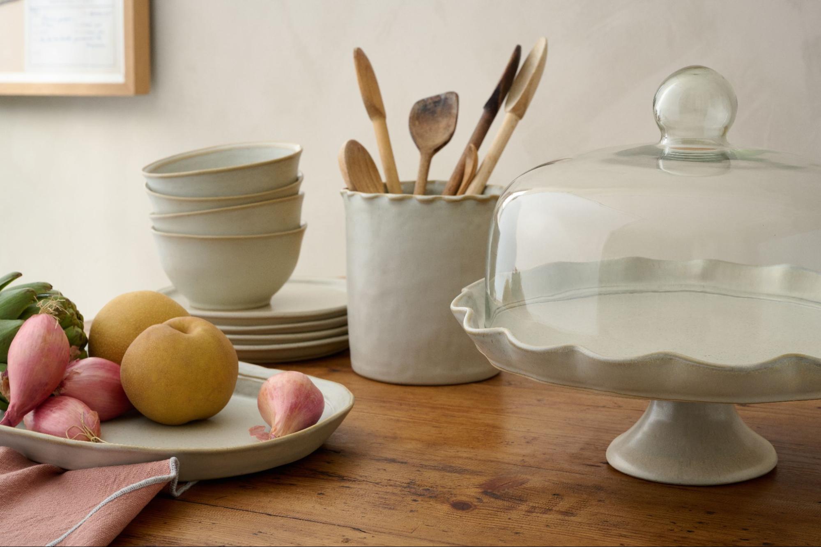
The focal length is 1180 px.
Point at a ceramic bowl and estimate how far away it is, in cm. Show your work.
Pixel: (225, 170)
Opposite edges: (146, 178), (299, 161)
Apparent size = √((299 - 146)² + (178 - 161)²) = 154 px
Actual size ≈ 14.7 cm
Depth = focal length · actual size / apparent size = 1180 · 14.7 / 154 = 112.6 cm
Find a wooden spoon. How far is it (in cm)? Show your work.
Pixel: (513, 111)
Opposite edges: (475, 193), (546, 38)
Apparent size = √((546 - 475)² + (193 - 38)²) = 170 px
Actual size ≈ 14.9 cm
Depth = focal length · actual size / apparent size = 1180 · 14.9 / 170 = 103.4 cm
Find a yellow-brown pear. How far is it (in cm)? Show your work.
Pixel: (180, 371)
Opposite edges: (122, 385), (235, 357)
Apparent size = √((235 - 122)² + (385 - 357)²) = 116 px
Actual size ≈ 8.5 cm
Depth = focal length · actual size / apparent size = 1180 · 8.5 / 116 = 86.5 cm
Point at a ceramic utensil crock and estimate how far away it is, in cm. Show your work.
Pixel: (414, 282)
Opposite edges: (409, 384), (412, 182)
Apparent size = √((412 - 409)² + (384 - 182)²) = 202 px
Actual size ≈ 17.6 cm
Depth = focal length · actual size / apparent size = 1180 · 17.6 / 202 = 102.8 cm
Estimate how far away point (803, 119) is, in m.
1.345
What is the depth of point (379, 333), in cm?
104.5
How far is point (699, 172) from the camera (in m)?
0.836
